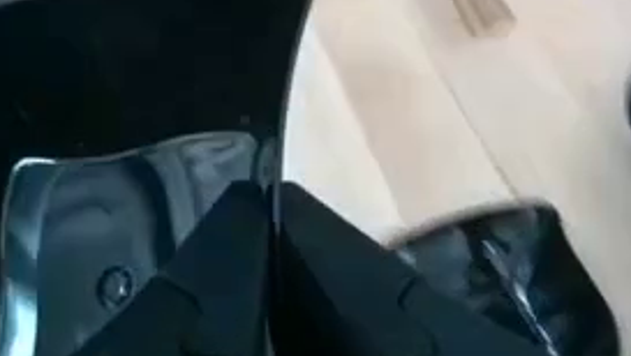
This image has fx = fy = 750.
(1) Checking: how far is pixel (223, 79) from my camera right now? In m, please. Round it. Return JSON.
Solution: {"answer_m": 0.13}
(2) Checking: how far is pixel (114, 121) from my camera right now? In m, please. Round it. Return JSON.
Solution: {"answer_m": 0.14}
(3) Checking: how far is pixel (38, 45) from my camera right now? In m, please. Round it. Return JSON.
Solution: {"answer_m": 0.14}
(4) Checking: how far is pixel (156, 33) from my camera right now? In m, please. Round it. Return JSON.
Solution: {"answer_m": 0.13}
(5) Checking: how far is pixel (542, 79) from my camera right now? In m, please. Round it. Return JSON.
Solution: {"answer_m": 0.35}
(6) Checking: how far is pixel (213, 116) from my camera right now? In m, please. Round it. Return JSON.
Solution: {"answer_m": 0.14}
